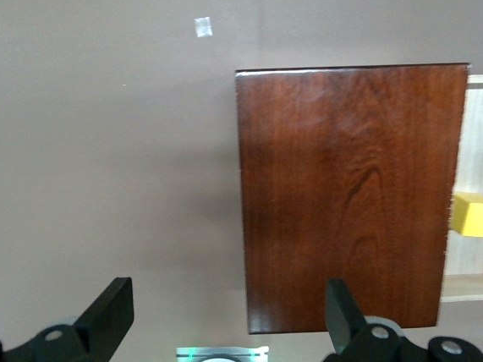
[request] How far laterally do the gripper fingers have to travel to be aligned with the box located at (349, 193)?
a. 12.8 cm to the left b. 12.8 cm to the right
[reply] b
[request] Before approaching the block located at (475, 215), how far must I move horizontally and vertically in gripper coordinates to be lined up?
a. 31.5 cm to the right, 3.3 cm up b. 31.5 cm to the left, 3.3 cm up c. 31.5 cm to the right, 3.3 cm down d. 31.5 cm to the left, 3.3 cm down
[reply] c
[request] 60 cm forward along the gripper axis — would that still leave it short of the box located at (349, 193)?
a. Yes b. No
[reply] b
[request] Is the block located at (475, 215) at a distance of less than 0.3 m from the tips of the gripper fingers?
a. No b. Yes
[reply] a
